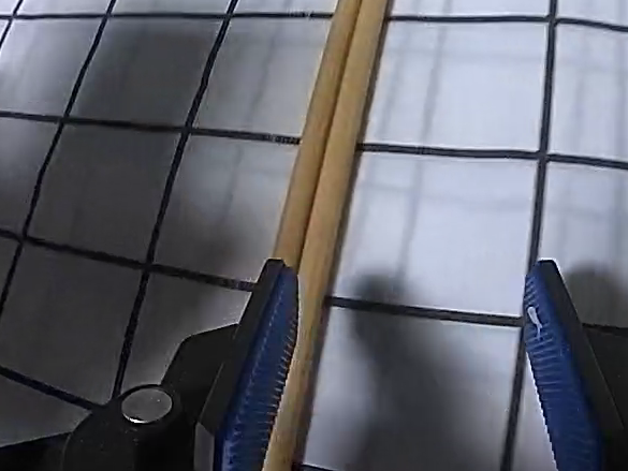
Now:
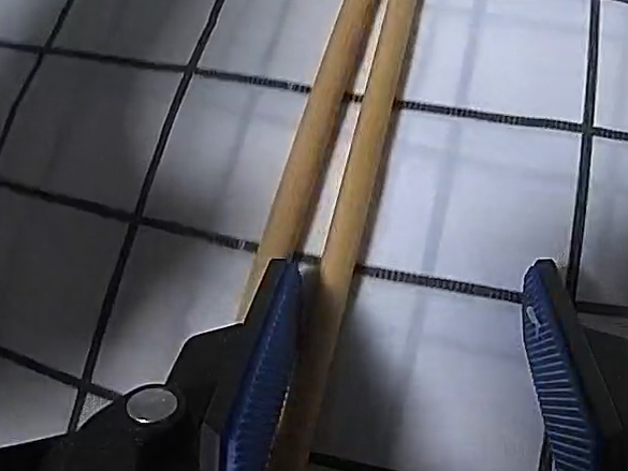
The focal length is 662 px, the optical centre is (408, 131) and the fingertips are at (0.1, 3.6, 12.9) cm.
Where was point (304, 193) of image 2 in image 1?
[295, 233]
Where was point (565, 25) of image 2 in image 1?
[523, 55]
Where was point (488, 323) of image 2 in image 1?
[457, 345]
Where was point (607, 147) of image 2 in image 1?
[561, 172]
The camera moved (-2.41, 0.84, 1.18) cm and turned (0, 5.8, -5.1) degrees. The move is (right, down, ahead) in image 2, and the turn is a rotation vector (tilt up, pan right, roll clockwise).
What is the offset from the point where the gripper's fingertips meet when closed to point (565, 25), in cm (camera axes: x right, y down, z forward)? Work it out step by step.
In image 1: (523, 55)
Lens distortion: small
Without the rotation = (523, 55) rotated by (0, -5.8, 5.1) degrees = (461, 63)
Disparity in x = 461 - 565 = -104 px
Pixels from centre = 461 - 408 = 53 px
Depth = (focal length · move right - pixels from centre · move ahead) / disparity = (662 · (-2.41) - 53 · 1.18) / (-104) = (-1595.42 - 62.54) / (-104) = -1657.96 / (-104) = 15.9 cm
Right of the camera = (x - centre x) · depth / focal length = (565 - 408) · 15.9 / 662 = 3.8 cm
Down from the camera = (y - centre y) · depth / focal length = (25 - 131) · 15.9 / 662 = -2.5 cm
From the fingertips = (right, down, depth) - fingertips = (3.8, -2.5, 15.9) - (0.1, 3.6, 12.9) = (3.7, -6.1, 3.0) cm
Would the fingertips close on that exact spot? no
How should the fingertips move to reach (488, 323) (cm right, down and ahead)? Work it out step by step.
In image 1: (457, 345)
Lens distortion: small
Without the rotation = (457, 345) rotated by (0, -5.8, 5.1) degrees = (371, 345)
Disparity in x = 371 - 488 = -117 px
Pixels from centre = 371 - 408 = -37 px
Depth = (focal length · move right - pixels from centre · move ahead) / disparity = (662 · (-2.41) - (-37) · 1.18) / (-117) = (-1595.42 - (-43.66)) / (-117) = -1551.76 / (-117) = 13.3 cm
Right of the camera ≈ 1.7 cm
Down from the camera ≈ 4.0 cm
From the fingertips = (right, down, depth) - fingertips = (1.7, 4.0, 13.3) - (0.1, 3.6, 12.9) = (1.6, 0.4, 0.4) cm
Would the fingertips close on that exact spot? yes
